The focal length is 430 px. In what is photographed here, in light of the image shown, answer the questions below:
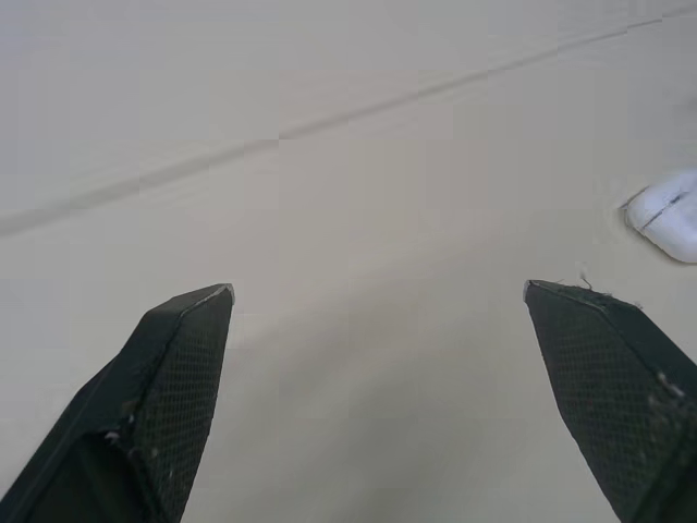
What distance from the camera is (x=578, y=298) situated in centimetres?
8.0

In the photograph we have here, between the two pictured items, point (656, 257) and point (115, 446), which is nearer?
point (115, 446)

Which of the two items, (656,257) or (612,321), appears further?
(656,257)

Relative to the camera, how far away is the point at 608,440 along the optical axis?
0.070 m

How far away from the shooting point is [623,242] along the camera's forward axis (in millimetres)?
235

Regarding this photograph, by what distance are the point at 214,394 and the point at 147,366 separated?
27 mm

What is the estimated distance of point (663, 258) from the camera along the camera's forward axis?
0.760ft

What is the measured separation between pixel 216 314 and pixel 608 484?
78 millimetres

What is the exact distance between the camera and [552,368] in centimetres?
8.9

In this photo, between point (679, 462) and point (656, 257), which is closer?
point (679, 462)

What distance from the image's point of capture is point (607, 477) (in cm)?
7.1

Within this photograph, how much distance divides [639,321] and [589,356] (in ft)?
0.034

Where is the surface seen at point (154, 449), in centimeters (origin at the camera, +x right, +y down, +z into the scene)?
(-2.8, 2.7, 6.1)

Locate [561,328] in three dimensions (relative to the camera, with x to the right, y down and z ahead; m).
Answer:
(0.043, 0.013, 0.086)

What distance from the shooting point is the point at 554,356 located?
8.8 cm

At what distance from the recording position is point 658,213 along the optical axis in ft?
0.748

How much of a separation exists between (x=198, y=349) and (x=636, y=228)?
253 mm

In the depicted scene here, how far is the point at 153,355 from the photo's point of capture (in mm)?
65

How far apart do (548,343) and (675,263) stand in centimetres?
19.6

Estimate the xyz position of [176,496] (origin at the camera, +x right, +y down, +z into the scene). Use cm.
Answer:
(-2.8, 3.8, 6.8)

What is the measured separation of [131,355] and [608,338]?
7.7 cm
